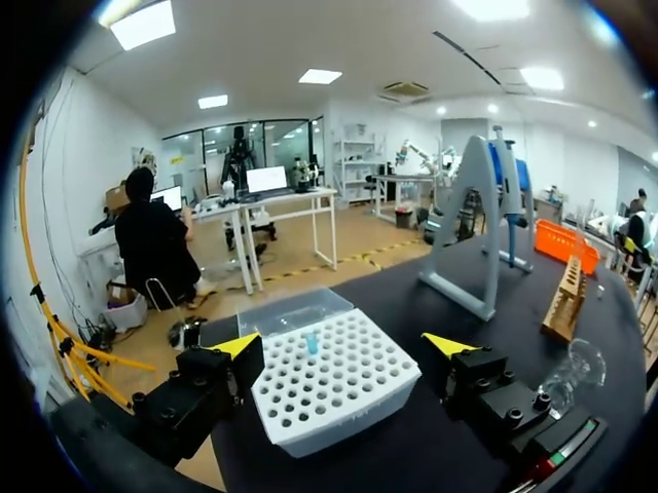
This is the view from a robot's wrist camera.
Q: Determine the additional camera distance of the spot at pixel column 350, row 79 over the spot at pixel column 304, row 334. Answer in meters.
A: 2.73
Q: how far away is the spot at pixel column 313, row 138 from the camera in this shot
Answer in meters.
A: 5.35
Q: depth from camera for the spot at pixel column 399, row 212
Answer in meters.
A: 3.07
Q: closest to cam between the spot at pixel column 379, row 251 and the spot at pixel column 253, row 120?
A: spot at pixel column 379, row 251
